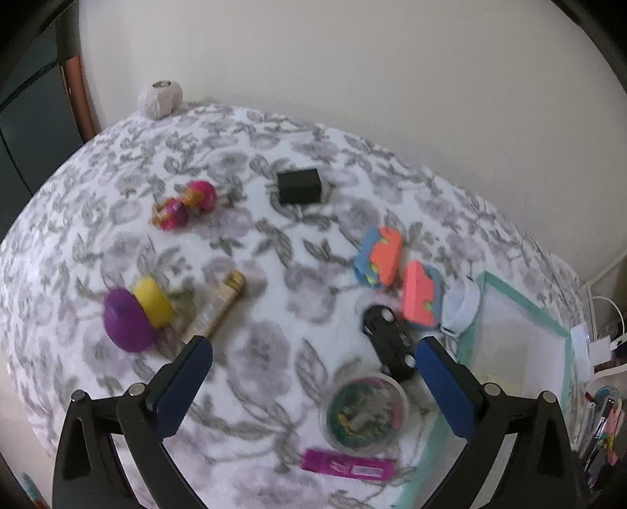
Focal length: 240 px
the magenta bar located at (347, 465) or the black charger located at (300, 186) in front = magenta bar
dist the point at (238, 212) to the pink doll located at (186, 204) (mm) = 64
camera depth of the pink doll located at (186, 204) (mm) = 244
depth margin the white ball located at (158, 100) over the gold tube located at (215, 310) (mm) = 186
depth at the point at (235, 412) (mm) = 159
